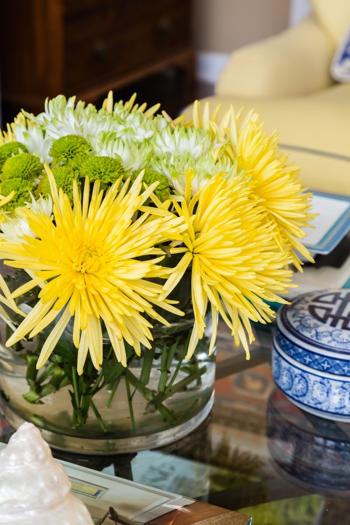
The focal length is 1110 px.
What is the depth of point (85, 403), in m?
0.85
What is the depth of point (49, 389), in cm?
85.6
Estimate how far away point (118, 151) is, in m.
0.81
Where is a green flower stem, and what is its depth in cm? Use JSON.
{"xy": [76, 399], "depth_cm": 84.5}
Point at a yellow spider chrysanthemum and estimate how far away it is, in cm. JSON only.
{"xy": [229, 258], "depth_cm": 75.9}
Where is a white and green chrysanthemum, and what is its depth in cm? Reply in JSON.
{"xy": [196, 167], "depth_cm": 80.2}
